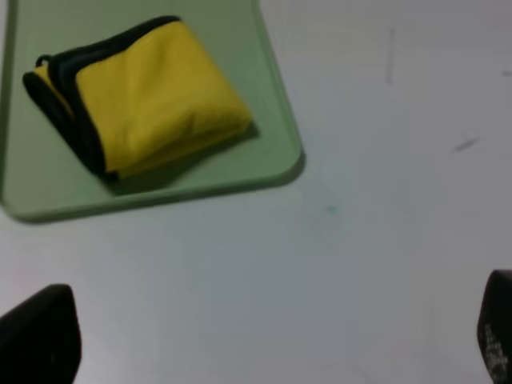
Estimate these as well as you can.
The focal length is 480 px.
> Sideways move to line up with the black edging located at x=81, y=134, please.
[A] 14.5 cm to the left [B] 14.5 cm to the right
A
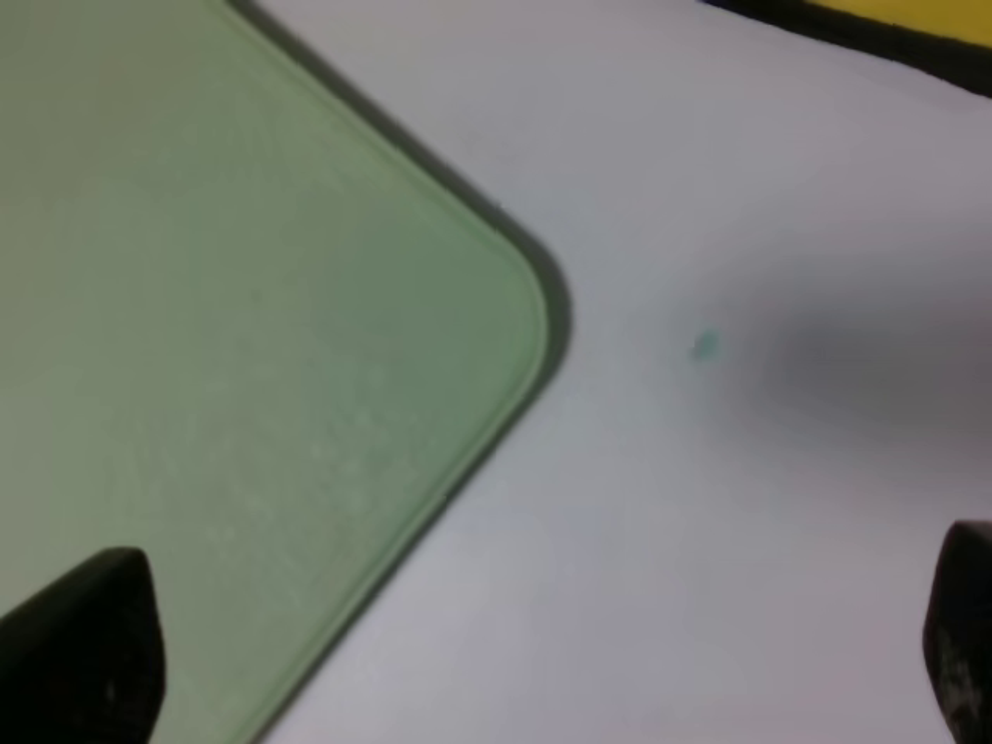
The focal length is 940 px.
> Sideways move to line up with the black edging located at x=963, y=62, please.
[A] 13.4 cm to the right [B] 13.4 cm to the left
A
